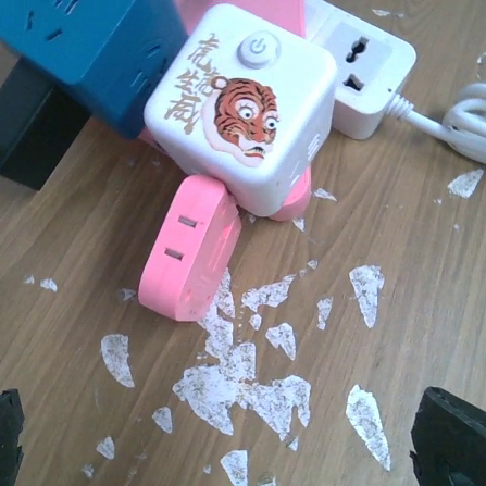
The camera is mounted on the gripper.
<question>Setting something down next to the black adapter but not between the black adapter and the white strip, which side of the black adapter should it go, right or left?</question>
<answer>left</answer>
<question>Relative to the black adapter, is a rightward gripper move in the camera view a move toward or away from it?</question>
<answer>away from</answer>
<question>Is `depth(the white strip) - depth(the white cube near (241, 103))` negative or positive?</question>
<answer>positive</answer>
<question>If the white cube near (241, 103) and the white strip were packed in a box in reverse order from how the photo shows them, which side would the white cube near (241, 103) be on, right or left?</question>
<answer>right</answer>
